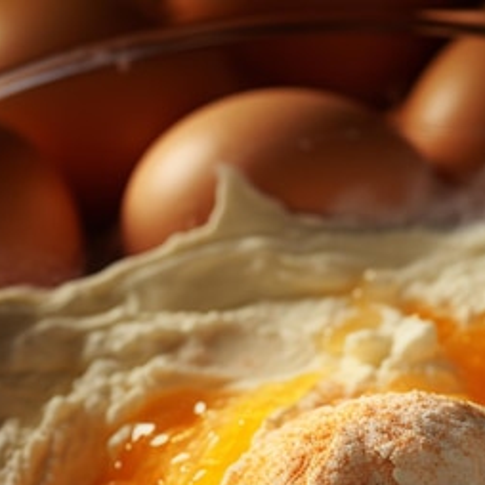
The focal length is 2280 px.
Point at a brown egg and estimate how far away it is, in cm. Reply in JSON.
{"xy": [275, 161], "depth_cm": 42.9}
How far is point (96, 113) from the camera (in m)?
0.437
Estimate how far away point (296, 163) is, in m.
0.431
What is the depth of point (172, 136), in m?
0.432
